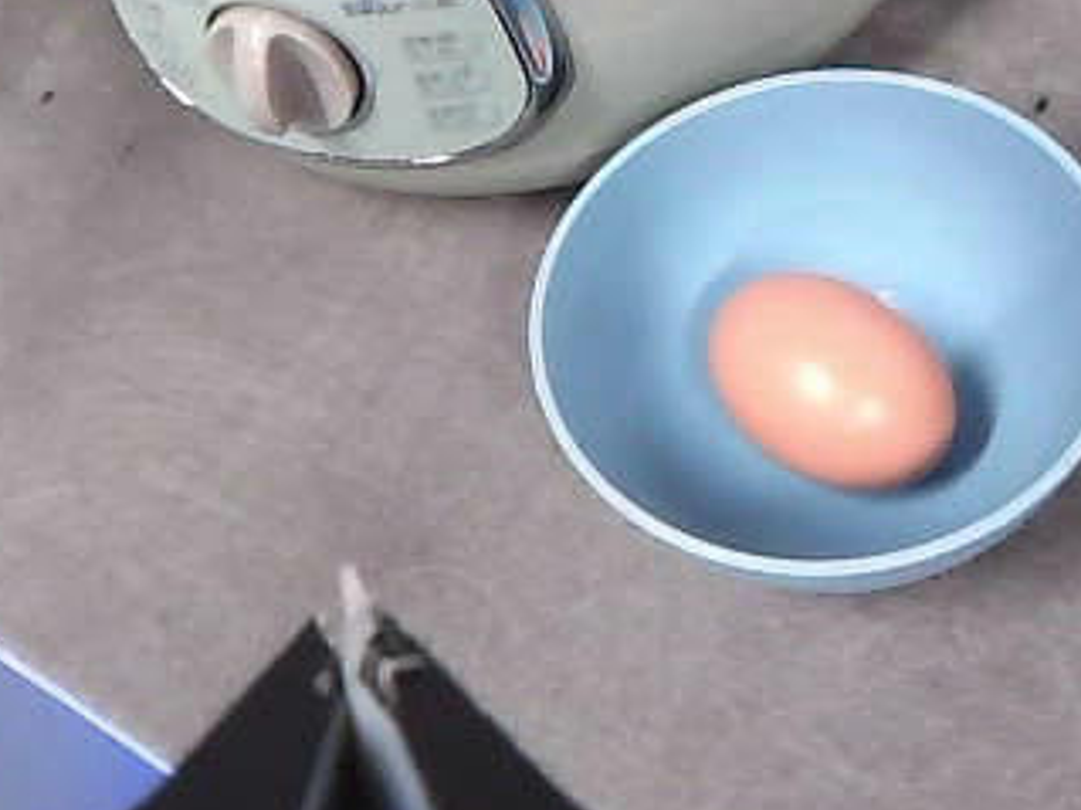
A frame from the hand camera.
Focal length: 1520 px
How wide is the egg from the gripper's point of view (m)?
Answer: approx. 0.058 m
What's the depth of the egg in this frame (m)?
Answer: approx. 0.331 m
